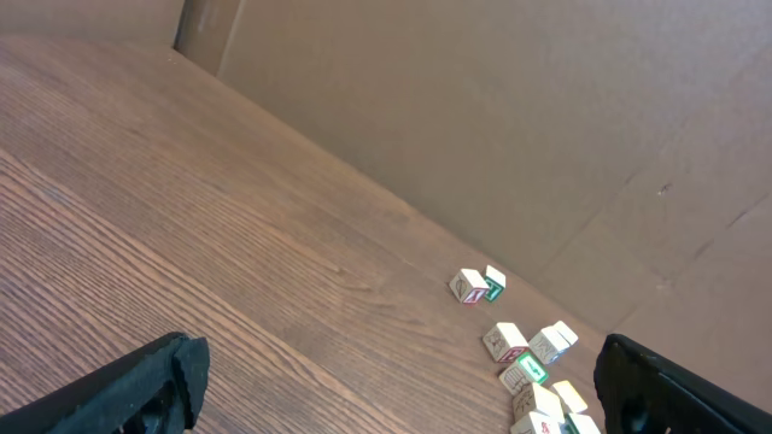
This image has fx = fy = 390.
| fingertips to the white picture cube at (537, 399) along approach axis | 17.0 centimetres |
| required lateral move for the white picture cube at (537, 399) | Right |
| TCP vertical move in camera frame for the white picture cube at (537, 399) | Down |
